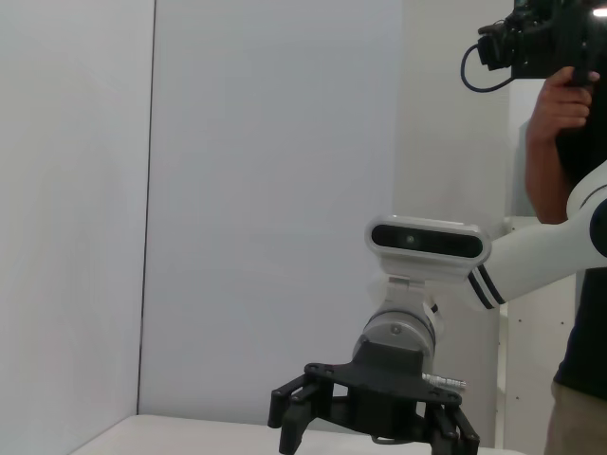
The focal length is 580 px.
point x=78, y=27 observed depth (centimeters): 69.0
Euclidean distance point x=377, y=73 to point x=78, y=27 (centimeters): 41.3
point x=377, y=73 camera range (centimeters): 85.8
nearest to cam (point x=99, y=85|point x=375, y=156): point x=99, y=85
